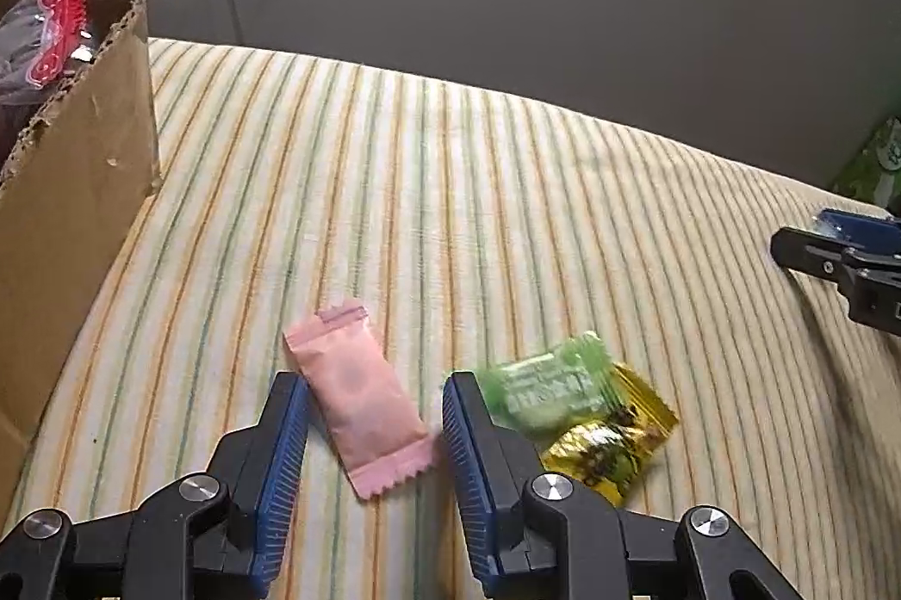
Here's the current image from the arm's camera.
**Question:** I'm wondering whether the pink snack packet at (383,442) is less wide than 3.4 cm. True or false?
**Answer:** True.

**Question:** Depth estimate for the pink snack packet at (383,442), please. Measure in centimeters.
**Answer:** 12

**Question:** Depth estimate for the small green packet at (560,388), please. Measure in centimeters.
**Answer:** 13

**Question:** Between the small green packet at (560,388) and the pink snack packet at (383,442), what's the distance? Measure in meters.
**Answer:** 0.05

